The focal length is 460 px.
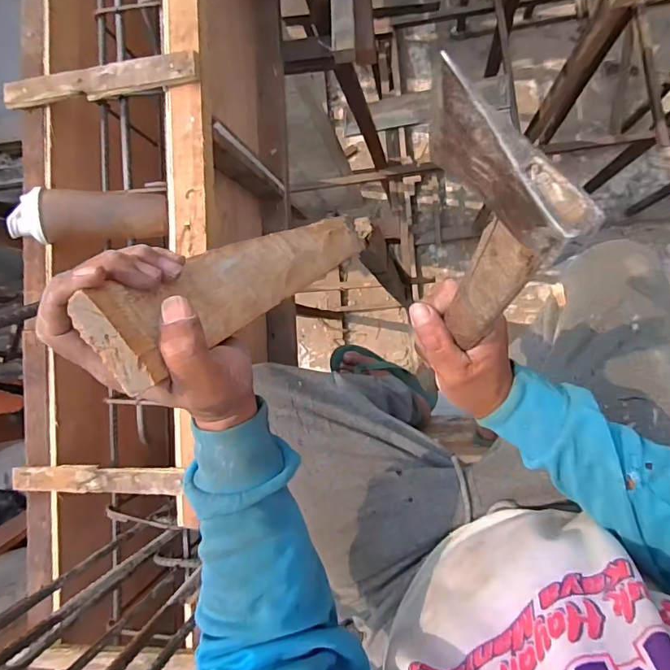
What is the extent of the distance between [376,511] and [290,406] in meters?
0.166

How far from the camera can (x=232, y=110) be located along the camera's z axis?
99.5cm

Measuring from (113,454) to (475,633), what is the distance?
637 millimetres

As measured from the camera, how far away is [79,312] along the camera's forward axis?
229 mm

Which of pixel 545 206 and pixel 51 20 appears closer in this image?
pixel 545 206

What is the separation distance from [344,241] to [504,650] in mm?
463

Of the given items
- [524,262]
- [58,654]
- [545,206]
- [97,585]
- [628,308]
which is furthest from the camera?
[58,654]

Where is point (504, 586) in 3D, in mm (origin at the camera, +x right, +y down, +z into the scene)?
(130, 190, 363)

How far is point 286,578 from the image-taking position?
349 millimetres

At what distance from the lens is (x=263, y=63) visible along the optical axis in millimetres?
1038

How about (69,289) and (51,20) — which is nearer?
(69,289)

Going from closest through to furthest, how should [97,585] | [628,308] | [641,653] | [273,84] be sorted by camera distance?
[641,653] < [628,308] < [97,585] < [273,84]

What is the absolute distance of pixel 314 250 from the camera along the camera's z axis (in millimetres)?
491

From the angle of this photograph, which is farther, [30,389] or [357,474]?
[30,389]

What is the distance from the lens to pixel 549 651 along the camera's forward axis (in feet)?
0.938

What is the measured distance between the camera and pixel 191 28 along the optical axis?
0.681m

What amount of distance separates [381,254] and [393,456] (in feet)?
1.981

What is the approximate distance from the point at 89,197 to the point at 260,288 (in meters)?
0.514

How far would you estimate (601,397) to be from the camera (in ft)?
1.728

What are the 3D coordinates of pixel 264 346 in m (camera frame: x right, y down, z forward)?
(-0.153, 0.020, 1.012)

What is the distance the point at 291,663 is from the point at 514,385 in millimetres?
265

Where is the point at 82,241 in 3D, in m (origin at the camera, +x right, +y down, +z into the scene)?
(-0.409, -0.156, 0.752)

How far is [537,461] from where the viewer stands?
0.370 meters
